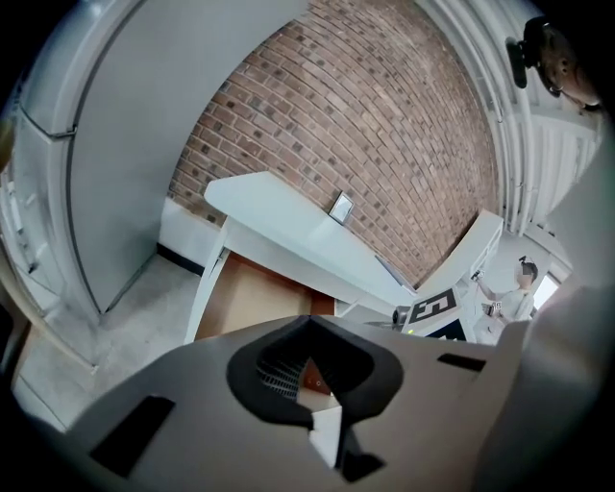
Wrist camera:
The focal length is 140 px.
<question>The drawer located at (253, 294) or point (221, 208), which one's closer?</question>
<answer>point (221, 208)</answer>
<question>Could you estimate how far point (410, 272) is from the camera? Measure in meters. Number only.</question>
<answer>1.251</answer>
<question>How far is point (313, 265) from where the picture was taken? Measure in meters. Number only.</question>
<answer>0.253</answer>
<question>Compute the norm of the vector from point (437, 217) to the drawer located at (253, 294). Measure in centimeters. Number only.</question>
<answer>142.1</answer>
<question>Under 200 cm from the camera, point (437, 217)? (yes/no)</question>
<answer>yes</answer>
